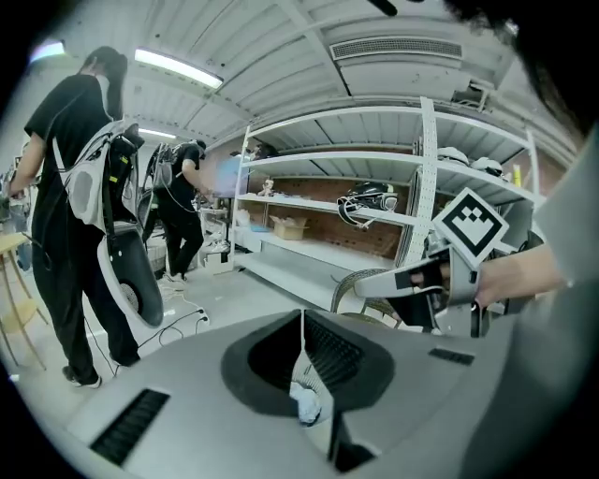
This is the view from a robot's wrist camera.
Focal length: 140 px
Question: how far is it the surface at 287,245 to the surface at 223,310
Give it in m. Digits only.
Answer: 0.86

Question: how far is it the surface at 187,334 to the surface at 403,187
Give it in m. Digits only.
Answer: 2.36

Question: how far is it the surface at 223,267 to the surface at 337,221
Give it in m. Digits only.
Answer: 1.64

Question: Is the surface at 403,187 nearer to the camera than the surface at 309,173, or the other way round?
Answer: surface at 403,187

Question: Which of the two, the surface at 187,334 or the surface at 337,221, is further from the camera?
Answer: surface at 337,221

